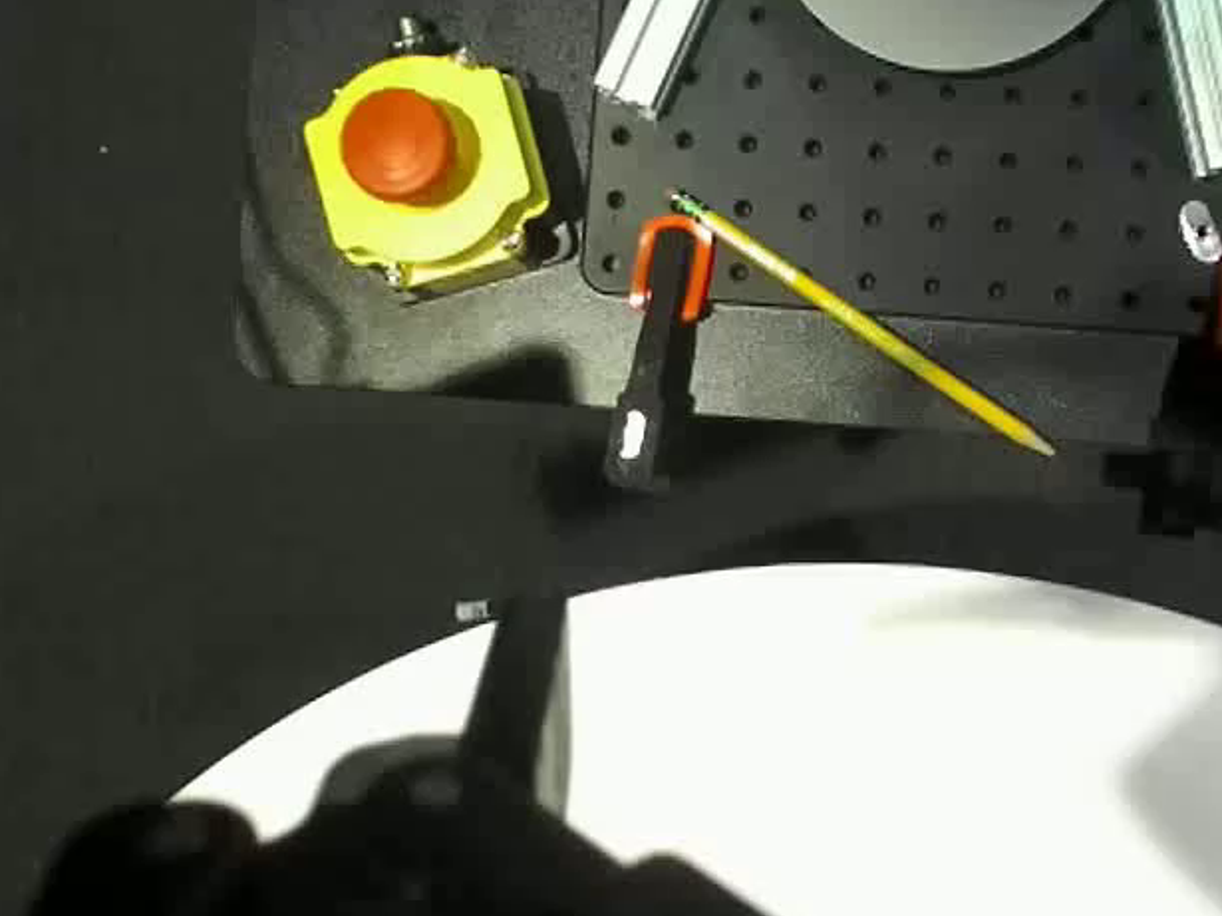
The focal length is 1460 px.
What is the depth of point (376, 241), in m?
0.559
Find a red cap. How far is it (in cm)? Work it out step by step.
Location: (398, 138)
Opposite edges: (342, 146), (454, 146)
Size in the image = 454 - 342 = 112 px
Actual size ≈ 4.2 cm
Depth = focal length * actual size / size in the image = 1460 * 4.2 / 112 = 54.8 cm
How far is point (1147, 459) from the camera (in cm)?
61.5
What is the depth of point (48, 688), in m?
1.467
